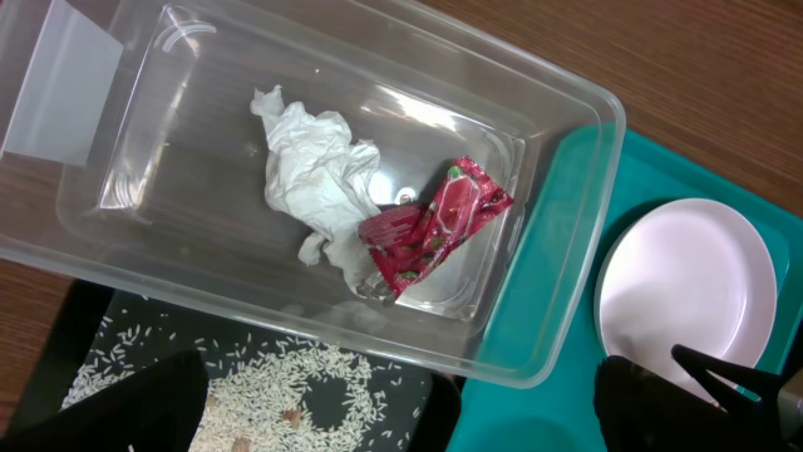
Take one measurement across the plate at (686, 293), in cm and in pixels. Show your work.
Physical span: about 15.1 cm
Opposite edges: (609, 253), (771, 327)
Span in the image = sqrt((771 - 609)^2 + (327 - 253)^2) = 178 px
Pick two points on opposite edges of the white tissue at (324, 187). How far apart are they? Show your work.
Physical span: about 7.1 cm
Opposite edges: (265, 197), (369, 181)
Span in the image = sqrt((369 - 265)^2 + (197 - 181)^2) = 105 px
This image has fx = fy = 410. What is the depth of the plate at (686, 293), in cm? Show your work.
Distance = focal length * physical span / span in the image = 410 * 15.1 / 178 = 34.8 cm
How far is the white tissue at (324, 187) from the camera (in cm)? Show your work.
Distance = focal length * physical span / span in the image = 410 * 7.1 / 105 = 27.7 cm
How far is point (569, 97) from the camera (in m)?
0.244
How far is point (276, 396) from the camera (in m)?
0.311
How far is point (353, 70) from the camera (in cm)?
31.6
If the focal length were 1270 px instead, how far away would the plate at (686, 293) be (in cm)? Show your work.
Distance = focal length * physical span / span in the image = 1270 * 15.1 / 178 = 107.7 cm
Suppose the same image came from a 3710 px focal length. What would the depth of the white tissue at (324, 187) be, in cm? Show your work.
Distance = focal length * physical span / span in the image = 3710 * 7.1 / 105 = 250.9 cm
